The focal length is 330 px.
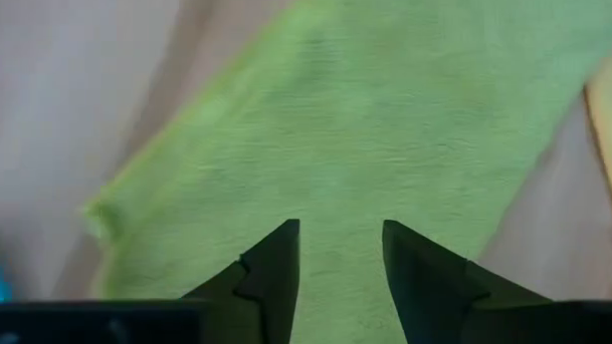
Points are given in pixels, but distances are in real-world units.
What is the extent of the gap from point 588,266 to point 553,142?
74mm

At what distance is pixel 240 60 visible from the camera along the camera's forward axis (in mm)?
154

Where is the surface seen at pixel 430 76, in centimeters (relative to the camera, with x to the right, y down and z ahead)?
(6.6, -5.1, 17.1)

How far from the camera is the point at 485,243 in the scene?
0.170 m

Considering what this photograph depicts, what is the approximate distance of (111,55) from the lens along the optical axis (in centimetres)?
14.4

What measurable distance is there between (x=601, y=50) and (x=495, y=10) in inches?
2.88

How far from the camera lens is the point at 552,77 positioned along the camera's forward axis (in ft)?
0.612

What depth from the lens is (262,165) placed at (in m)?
0.151

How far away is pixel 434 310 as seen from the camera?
6.9cm

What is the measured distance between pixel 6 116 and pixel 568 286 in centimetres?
28.6

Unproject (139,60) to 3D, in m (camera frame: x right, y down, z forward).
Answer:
(-0.074, -0.050, 0.146)

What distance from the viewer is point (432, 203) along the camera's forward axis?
16.6cm

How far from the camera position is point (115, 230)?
0.452ft

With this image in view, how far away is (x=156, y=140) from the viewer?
14.4 cm

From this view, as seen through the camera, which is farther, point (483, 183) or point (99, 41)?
point (483, 183)

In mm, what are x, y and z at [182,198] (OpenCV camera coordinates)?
(-54, 12, 144)

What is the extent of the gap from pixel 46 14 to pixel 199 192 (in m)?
0.099

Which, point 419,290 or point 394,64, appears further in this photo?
point 394,64

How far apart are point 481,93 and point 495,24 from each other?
0.043m

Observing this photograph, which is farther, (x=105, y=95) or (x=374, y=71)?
(x=374, y=71)

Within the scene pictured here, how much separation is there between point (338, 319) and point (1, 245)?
14.4cm

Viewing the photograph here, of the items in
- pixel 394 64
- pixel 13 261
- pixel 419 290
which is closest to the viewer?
pixel 419 290

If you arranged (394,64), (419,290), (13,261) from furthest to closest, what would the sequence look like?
(394,64) > (13,261) > (419,290)
